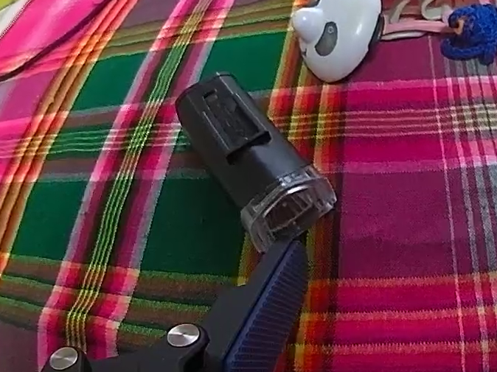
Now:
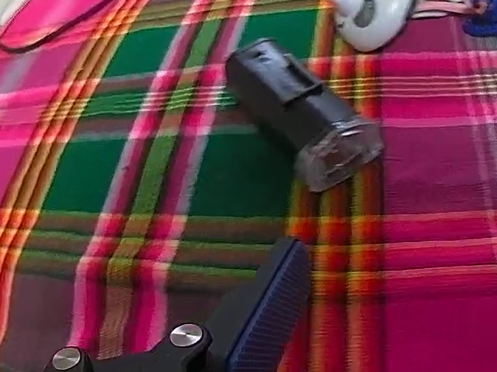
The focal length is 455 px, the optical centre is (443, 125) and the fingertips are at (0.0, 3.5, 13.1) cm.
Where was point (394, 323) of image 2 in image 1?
out of view
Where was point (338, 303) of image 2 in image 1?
out of view
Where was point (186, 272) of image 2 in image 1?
[136, 332]
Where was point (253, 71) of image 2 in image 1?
[202, 114]
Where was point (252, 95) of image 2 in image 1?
[201, 140]
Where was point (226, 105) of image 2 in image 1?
[182, 146]
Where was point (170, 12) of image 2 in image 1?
[140, 37]
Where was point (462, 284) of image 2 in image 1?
[420, 363]
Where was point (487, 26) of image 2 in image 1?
[467, 48]
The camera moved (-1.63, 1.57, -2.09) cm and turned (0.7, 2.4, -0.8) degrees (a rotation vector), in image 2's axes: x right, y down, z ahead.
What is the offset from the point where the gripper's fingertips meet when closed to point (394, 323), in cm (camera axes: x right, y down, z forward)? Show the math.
Match in image 1: out of view, so can't triangulate
Estimated depth: about 11.2 cm
Right of the camera: about -1.3 cm
Down from the camera: about 5.2 cm
Offset = (right, down, depth) - fingertips = (-1.3, 5.2, 11.2) - (0.0, 3.5, 13.1) = (-1.3, 1.7, -1.9) cm
If I closed now, would that point be between the fingertips? maybe
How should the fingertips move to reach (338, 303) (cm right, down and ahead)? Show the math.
Match in image 1: out of view, so can't triangulate
Estimated depth: about 11.5 cm
Right of the camera: about -2.9 cm
Down from the camera: about 4.9 cm
Offset = (right, down, depth) - fingertips = (-2.9, 4.9, 11.5) - (0.0, 3.5, 13.1) = (-2.9, 1.4, -1.6) cm
If I closed now, would that point be between the fingertips? maybe
